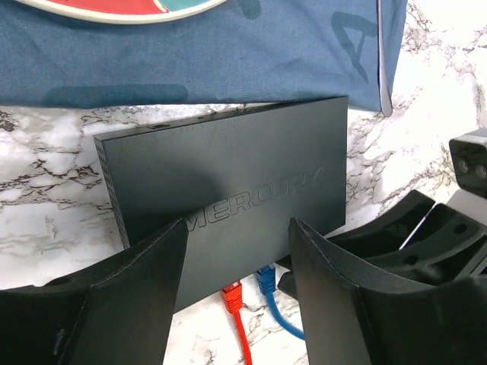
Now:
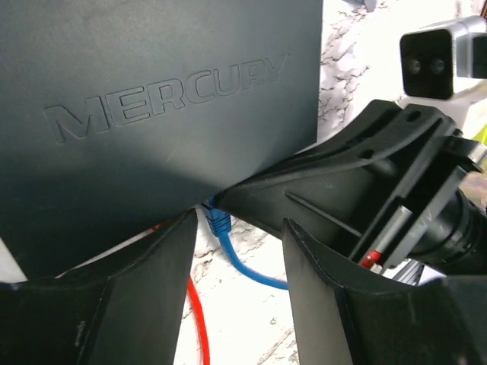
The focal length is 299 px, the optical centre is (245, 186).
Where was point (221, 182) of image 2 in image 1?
[272, 255]
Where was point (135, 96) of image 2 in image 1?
[222, 204]
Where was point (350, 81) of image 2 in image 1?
[376, 166]
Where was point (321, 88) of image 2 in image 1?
[350, 176]
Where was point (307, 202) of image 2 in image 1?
hidden
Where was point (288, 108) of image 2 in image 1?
[322, 199]
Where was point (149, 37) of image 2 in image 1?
[232, 170]
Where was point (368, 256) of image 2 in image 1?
hidden
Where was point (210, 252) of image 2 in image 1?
[262, 308]
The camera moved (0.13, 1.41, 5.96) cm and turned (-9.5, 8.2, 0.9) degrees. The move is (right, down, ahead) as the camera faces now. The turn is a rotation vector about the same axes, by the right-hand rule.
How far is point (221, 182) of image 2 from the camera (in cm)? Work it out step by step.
Same point in image 1: (272, 255)
Lens distortion: small
With the camera's turn undone = (272, 255) rotated by (9.5, -8.2, -0.9) degrees = (230, 204)
Parallax in y = 204 − 182 = 22 px
Pixels from centre = 204 − 186 = 18 px
Depth = (focal length × move down − pixels from centre × move ahead) / parallax = (299 × 1.41 − 18 × 5.96) / 22 = (421.59 − 107.28) / 22 = 314.31 / 22 = 14.3 cm
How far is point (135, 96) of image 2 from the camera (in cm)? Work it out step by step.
Same point in image 1: (222, 204)
Lens distortion: small
With the camera's turn undone = (222, 204) rotated by (9.5, -8.2, -0.9) degrees = (178, 155)
Parallax in y = 155 − 96 = 59 px
Pixels from centre = 155 − 186 = -31 px
Depth = (focal length × move down − pixels from centre × move ahead) / parallax = (299 × 1.41 − (-31) × 5.96) / 59 = (421.59 − (-184.76)) / 59 = 606.35 / 59 = 10.3 cm
